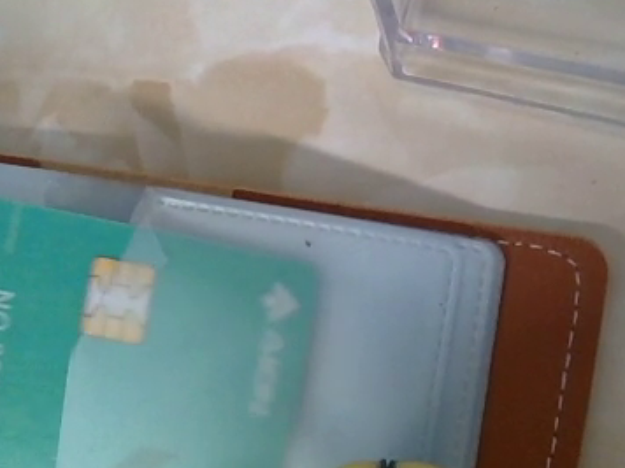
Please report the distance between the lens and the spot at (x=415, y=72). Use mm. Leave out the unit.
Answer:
106
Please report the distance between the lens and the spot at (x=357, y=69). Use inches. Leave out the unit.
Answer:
4.4
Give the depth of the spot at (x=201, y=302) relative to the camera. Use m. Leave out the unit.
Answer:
0.096
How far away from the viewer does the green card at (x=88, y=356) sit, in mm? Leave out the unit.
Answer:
97
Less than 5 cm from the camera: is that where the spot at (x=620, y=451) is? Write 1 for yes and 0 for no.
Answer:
0
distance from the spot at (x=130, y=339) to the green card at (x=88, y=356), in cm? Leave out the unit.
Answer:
0.6
